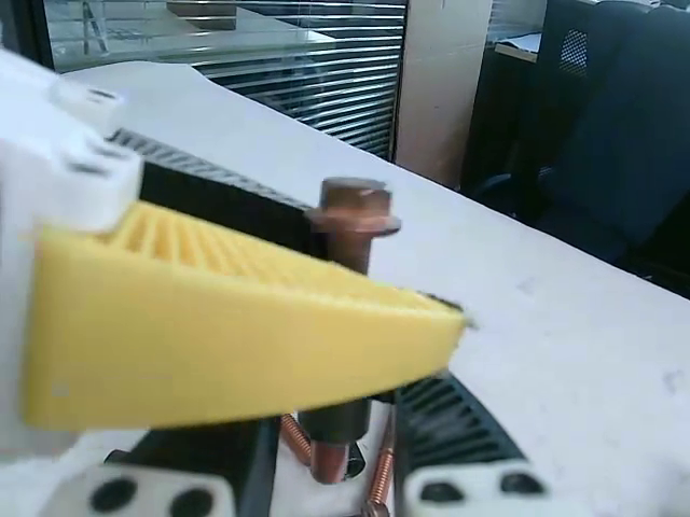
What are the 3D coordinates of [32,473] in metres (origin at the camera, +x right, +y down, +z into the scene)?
(-0.143, 0.095, 0.214)

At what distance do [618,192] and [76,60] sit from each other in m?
0.79

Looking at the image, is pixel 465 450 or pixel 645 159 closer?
pixel 465 450

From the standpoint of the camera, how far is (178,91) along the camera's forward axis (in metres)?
0.64

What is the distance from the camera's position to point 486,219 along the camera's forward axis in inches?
18.65

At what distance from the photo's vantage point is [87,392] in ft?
0.18

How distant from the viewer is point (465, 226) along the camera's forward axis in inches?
17.85

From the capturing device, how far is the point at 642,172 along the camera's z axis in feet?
1.61

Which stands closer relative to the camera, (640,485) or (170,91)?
(640,485)

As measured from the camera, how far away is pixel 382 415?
26.2 centimetres

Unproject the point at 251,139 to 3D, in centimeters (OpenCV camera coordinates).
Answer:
(-11.6, -13.4, 54.6)

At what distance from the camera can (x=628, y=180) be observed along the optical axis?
50.2 centimetres

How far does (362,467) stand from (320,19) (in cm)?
106.8

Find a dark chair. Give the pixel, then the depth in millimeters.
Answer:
[636,139], 481 millimeters

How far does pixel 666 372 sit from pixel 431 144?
1.40m

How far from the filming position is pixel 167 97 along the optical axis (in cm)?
62.1

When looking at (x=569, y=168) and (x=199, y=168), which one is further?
(x=569, y=168)

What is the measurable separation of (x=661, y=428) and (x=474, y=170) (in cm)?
176.8
